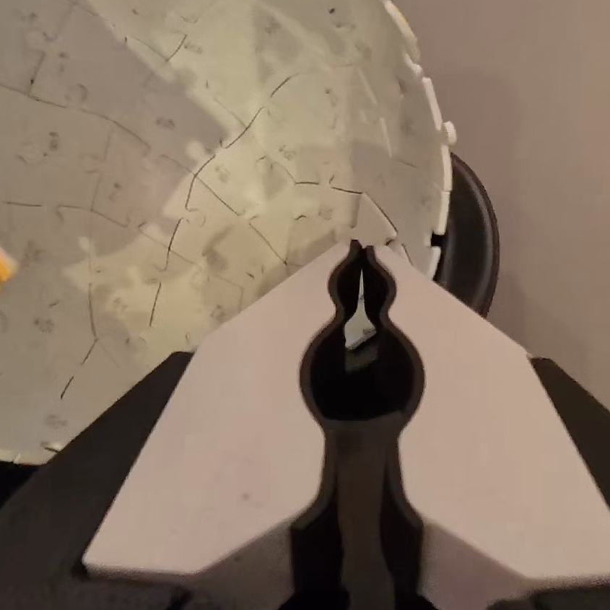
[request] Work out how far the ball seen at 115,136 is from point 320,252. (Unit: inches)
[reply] It comes to 2.4 inches.
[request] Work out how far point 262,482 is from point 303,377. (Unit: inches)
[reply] It comes to 0.8 inches.
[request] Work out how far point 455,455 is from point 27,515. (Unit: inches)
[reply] It comes to 2.1 inches.
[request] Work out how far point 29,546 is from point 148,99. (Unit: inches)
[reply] It comes to 4.2 inches.
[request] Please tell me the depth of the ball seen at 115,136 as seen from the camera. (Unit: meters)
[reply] 0.147 meters or so.
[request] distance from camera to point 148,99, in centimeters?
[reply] 14.3 centimeters, roughly.
